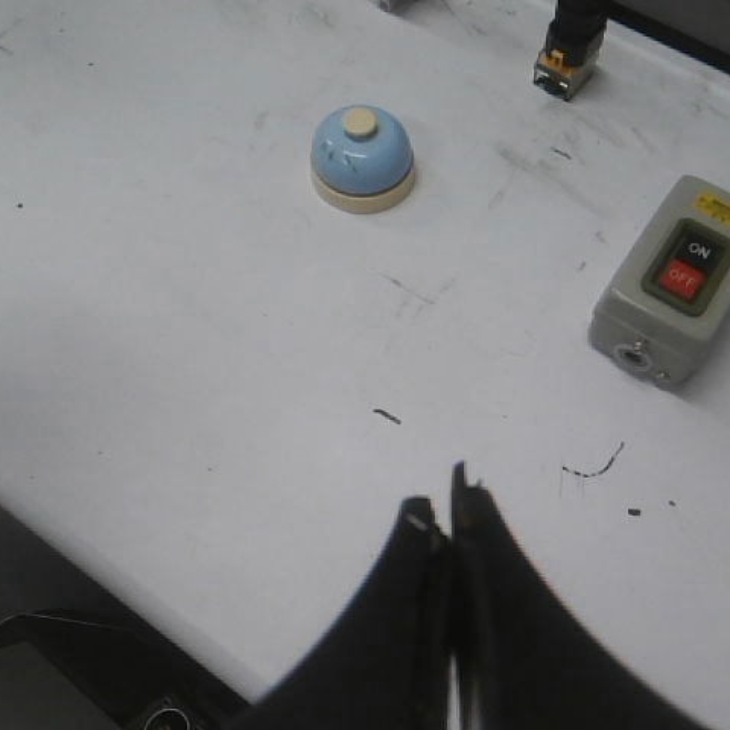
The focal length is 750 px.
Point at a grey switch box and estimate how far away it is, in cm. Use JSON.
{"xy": [663, 304], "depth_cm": 36.4}
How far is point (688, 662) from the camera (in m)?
0.334
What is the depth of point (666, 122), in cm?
49.3
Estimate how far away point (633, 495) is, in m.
0.370
